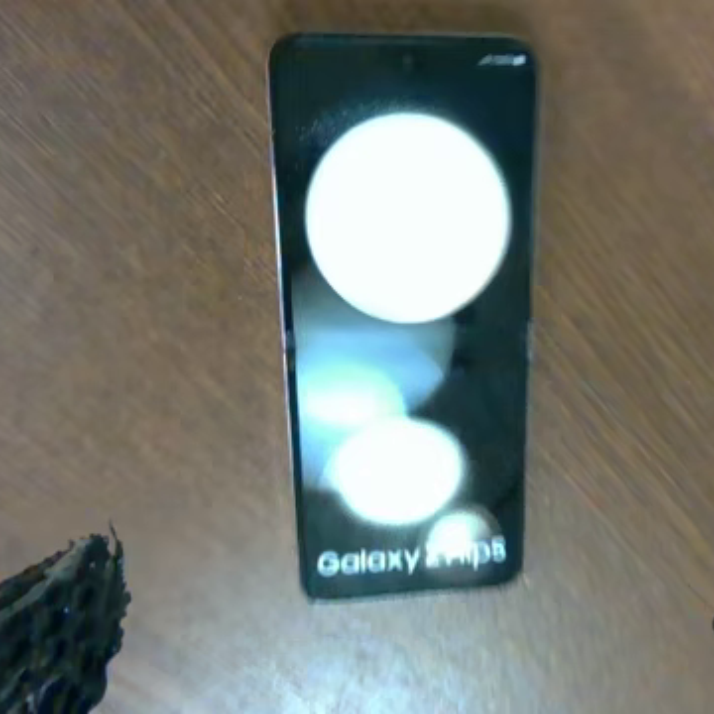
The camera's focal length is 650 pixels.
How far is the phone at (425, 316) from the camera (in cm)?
18.9
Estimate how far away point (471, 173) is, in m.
0.179
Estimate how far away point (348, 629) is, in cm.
21.5
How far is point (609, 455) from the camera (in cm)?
21.5
